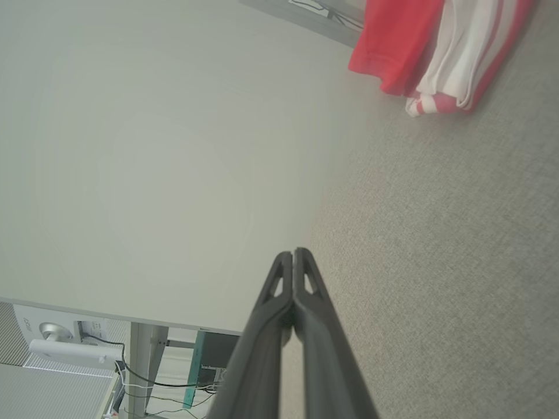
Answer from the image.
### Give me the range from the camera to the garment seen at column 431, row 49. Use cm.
18.7 cm

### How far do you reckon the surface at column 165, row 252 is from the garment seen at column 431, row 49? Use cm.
82.1 cm

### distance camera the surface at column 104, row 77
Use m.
0.650 m

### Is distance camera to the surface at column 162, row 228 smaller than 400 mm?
no

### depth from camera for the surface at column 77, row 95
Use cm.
66.2 cm

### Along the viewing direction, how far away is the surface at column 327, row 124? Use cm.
69.8 cm

